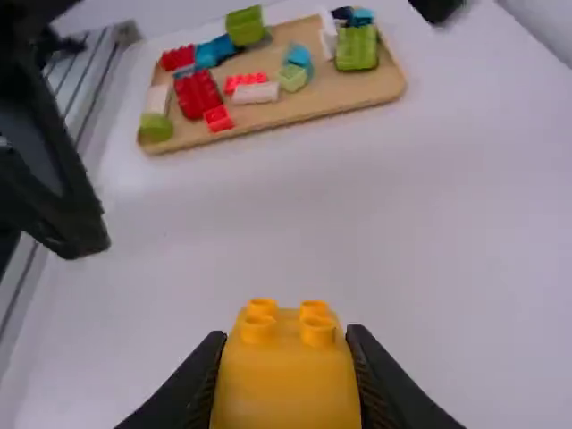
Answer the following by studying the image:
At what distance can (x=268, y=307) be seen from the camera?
102 mm

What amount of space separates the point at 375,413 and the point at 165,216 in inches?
15.06

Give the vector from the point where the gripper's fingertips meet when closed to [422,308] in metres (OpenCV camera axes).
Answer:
(0.113, 0.041, 0.198)

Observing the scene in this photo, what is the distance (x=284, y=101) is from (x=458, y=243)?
301mm

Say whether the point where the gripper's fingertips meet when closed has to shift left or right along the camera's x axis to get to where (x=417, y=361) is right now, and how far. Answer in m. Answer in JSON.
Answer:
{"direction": "right", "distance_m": 0.101}

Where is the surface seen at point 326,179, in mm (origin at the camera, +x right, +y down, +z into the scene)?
(45, -44, 397)

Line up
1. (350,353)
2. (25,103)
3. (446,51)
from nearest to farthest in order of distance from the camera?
(350,353)
(25,103)
(446,51)

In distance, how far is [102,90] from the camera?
0.605 meters

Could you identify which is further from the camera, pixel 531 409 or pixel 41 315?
pixel 41 315

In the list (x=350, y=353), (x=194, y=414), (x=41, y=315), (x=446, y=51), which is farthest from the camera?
(x=446, y=51)

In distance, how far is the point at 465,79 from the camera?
0.452 m

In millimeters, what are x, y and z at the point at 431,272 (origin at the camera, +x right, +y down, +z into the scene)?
(128, 48, 310)

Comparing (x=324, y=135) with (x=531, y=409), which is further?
(x=324, y=135)

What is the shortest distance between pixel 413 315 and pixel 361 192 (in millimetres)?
141

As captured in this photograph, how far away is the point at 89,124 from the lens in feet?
1.796

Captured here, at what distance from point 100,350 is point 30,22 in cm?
30.2

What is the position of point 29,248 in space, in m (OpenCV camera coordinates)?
(-0.294, 0.034, 0.395)

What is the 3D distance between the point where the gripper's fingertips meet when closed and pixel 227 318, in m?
0.241

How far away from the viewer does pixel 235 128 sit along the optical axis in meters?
0.468

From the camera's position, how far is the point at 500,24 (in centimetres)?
50.8

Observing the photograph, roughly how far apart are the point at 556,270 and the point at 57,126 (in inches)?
14.01

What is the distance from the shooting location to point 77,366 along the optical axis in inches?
12.69

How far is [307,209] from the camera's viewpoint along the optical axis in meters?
0.378

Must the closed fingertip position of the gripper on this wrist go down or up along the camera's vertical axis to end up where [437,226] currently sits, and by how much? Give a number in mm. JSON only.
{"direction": "up", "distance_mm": 27}

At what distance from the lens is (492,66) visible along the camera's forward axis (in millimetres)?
457

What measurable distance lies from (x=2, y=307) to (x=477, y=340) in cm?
44.4

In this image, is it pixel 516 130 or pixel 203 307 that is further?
pixel 516 130
